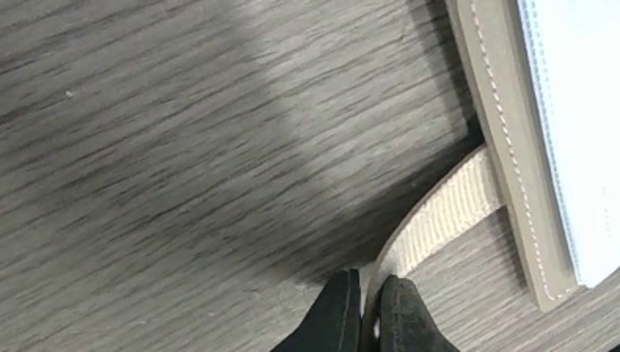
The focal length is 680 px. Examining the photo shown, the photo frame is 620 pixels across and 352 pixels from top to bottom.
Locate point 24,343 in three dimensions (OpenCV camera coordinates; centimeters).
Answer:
(-5.3, 3.1, 13.0)

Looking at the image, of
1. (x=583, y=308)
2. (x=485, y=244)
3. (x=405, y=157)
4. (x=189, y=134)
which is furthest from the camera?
(x=583, y=308)

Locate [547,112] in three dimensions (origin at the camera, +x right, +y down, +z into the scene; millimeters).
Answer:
(48, -13, 134)

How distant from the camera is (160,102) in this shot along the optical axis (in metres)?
0.117

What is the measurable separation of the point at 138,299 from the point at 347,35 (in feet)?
0.211

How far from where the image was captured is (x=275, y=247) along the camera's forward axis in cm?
14.1

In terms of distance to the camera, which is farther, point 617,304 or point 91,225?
point 617,304

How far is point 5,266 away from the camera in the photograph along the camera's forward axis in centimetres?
12.1

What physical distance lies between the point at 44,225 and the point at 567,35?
0.101 metres

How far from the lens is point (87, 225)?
0.404 feet

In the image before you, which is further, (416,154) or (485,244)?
(485,244)

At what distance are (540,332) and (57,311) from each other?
134 millimetres

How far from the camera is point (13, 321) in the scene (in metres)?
0.127

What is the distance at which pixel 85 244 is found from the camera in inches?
4.91

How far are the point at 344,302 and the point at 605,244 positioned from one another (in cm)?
7.7

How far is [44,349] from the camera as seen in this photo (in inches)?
5.22

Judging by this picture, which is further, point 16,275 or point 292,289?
point 292,289

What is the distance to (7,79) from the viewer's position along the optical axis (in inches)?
4.20

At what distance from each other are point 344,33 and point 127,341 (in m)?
0.074

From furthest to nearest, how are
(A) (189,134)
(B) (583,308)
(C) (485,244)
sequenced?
(B) (583,308)
(C) (485,244)
(A) (189,134)

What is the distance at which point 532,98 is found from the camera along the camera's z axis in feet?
0.436

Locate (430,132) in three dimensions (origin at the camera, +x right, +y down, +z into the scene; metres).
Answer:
(0.026, -0.009, 0.142)

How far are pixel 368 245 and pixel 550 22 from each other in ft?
0.200
